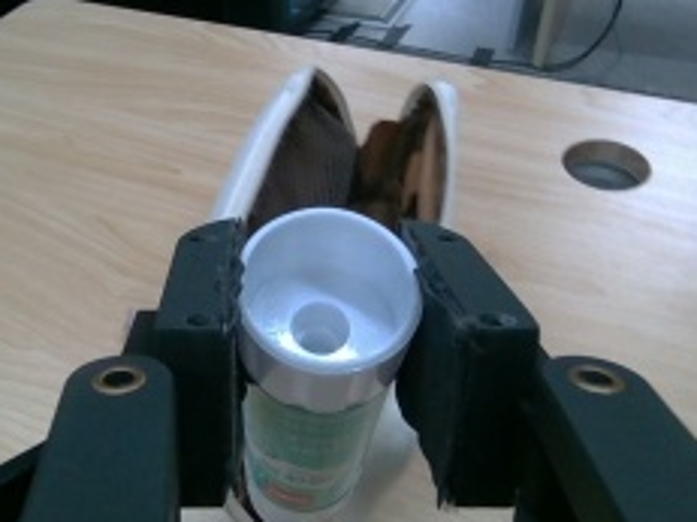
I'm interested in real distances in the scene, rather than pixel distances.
### How far is the point at x=448, y=291 away from the point at x=224, y=245? A rough figure will do.
0.03 m

### How far is the small tube at x=312, y=402 away from the point at x=680, y=58? A rough figure will do.
1.89 m

### How far is the point at x=224, y=454 away from the point at x=484, y=469? A rough figure will do.
0.03 m

